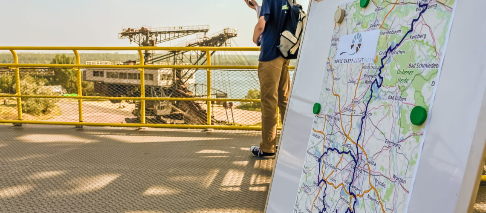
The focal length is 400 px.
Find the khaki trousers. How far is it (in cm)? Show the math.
Position in the image: (273, 98)
Edges: (267, 152), (277, 58)
Size in pixels = √((277 - 267)² + (152 - 58)²) = 95 px
Real size ≈ 91.3 cm
Depth = focal length × real size / size in pixels = 400 × 91.3 / 95 = 384.4 cm
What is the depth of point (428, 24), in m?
1.791
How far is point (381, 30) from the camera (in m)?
1.967
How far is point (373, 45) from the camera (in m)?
1.986
